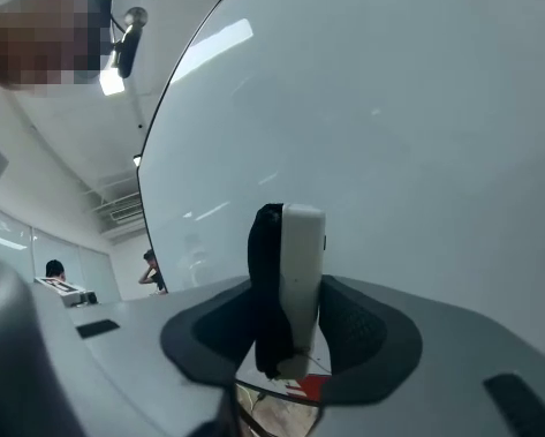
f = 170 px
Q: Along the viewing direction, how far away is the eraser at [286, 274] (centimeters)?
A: about 9.1 centimeters
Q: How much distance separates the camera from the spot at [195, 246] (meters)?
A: about 0.391 meters
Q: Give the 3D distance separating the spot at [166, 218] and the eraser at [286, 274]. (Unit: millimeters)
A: about 523 millimeters
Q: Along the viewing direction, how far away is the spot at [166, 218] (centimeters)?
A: about 49.7 centimeters
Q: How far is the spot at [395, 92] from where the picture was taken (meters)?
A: about 0.110 meters
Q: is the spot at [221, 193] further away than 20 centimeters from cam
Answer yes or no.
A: yes
